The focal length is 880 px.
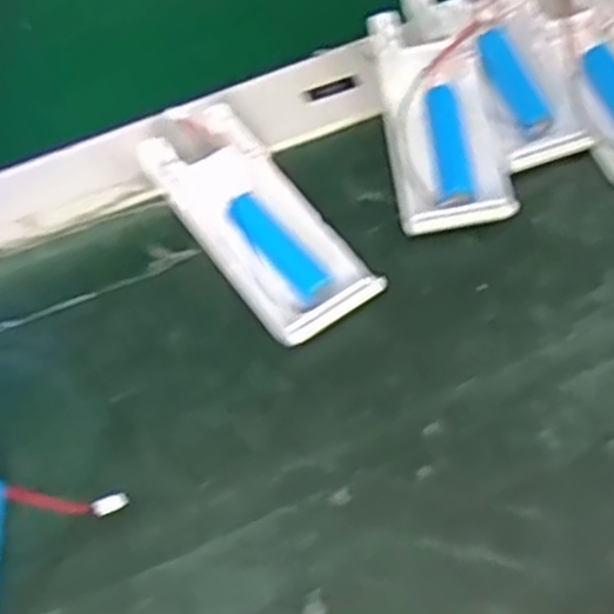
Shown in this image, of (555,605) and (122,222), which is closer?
(555,605)

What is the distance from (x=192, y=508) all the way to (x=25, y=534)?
54mm

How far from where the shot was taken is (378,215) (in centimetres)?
34.7

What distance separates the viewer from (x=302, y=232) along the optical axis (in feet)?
1.083

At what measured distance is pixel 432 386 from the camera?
0.309 meters

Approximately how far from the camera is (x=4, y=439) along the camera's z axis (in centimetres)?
30.0

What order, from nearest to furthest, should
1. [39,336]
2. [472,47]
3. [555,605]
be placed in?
1. [555,605]
2. [39,336]
3. [472,47]

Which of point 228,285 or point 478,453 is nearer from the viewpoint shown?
point 478,453

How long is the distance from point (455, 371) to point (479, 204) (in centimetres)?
6.5

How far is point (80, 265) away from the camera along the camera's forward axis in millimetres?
336

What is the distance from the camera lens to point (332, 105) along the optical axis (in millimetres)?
373

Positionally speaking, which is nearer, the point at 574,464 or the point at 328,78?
the point at 574,464

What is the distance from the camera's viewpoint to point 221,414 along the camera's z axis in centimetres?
30.3

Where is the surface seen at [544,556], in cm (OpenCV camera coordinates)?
(7.4, 7.8, 27.3)

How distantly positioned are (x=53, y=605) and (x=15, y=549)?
2.2 cm

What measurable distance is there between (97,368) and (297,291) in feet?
0.251

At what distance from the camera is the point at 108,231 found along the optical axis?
34.2 cm

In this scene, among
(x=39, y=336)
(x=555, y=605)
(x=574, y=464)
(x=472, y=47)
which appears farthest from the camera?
(x=472, y=47)

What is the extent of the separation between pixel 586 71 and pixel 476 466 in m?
0.177

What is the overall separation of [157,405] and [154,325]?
3.3 centimetres

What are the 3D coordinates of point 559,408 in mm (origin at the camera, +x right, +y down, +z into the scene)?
(86, 35, 301)

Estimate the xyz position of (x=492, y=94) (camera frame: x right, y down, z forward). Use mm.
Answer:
(75, -86, 363)

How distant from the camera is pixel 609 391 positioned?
30.3cm
